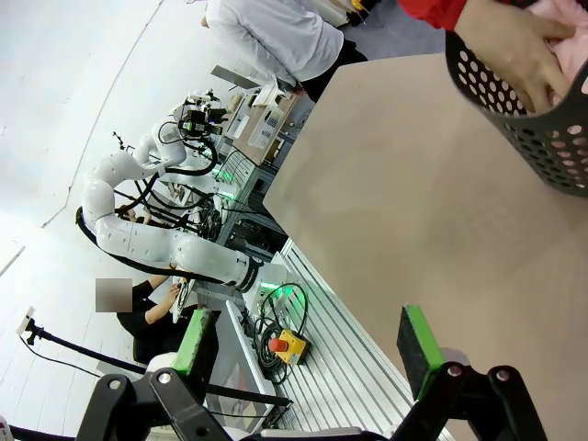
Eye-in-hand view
1. Pixel [75, 201] or pixel [545, 316]: which one is nearer the camera?
Pixel [545, 316].
2. Based on this photo, what's the distance between pixel [70, 387] and pixel [60, 149]? (Unit: feet) Round it.
9 feet.
3. Who's farther from the camera here, pixel [115, 95] or pixel [70, 387]?
Pixel [115, 95].
